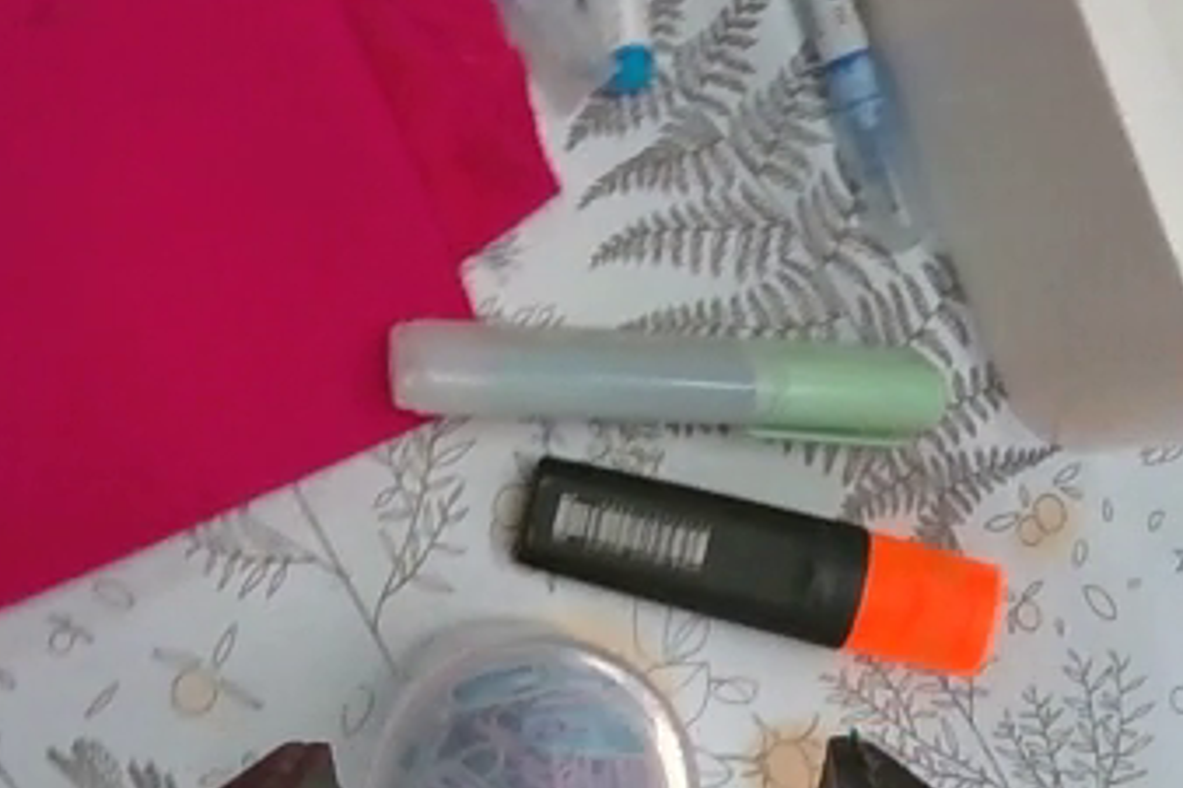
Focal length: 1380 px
- highlighter position in the image: (757, 569)
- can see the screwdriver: No
- breadth of the green-capped marker near (666, 379): 20 mm
